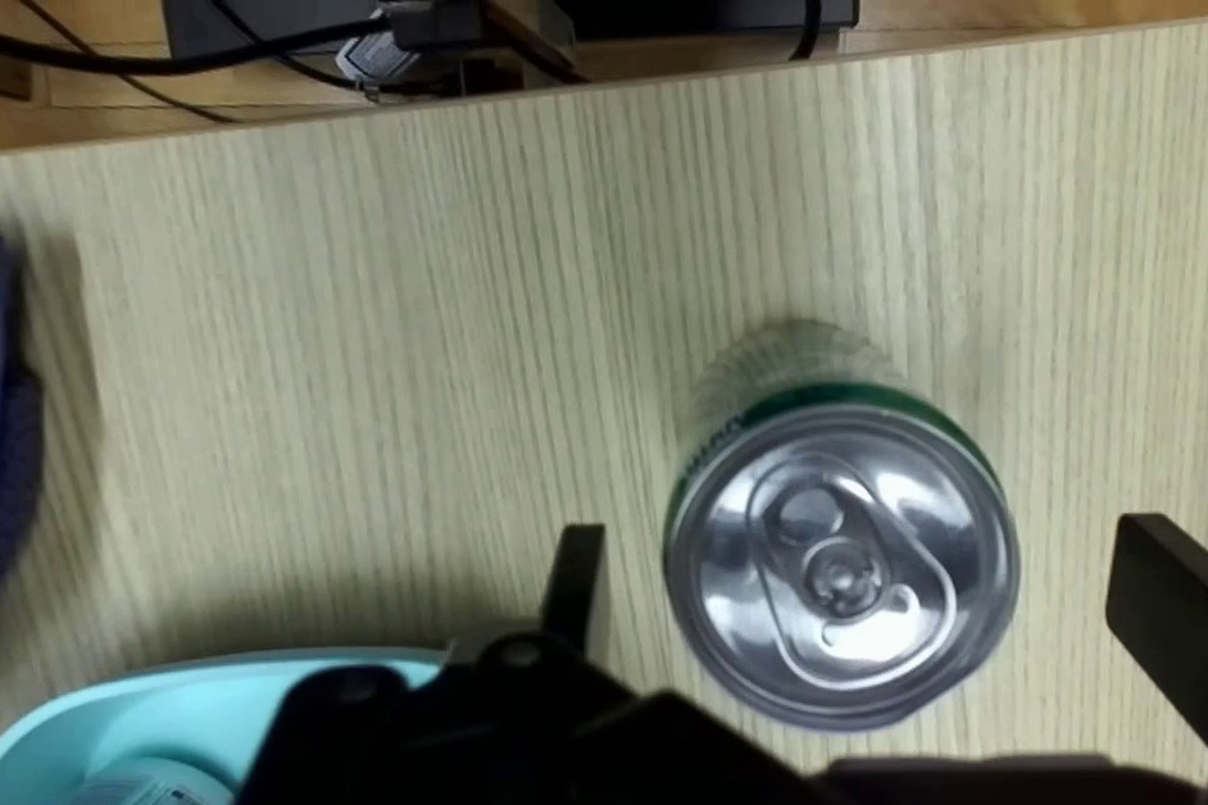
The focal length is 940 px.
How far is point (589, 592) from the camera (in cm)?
13.3
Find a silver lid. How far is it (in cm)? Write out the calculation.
Location: (844, 542)
Endpoints: (707, 662), (981, 463)
Apparent span = √((981 − 707)² + (662 − 463)²) = 339 px
Real span ≈ 5.5 cm
Depth = focal length × real span / apparent span = 940 × 5.5 / 339 = 15.3 cm
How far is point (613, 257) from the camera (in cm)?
24.7
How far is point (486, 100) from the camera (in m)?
0.238
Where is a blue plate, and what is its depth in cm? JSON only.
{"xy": [182, 713], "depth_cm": 27.5}
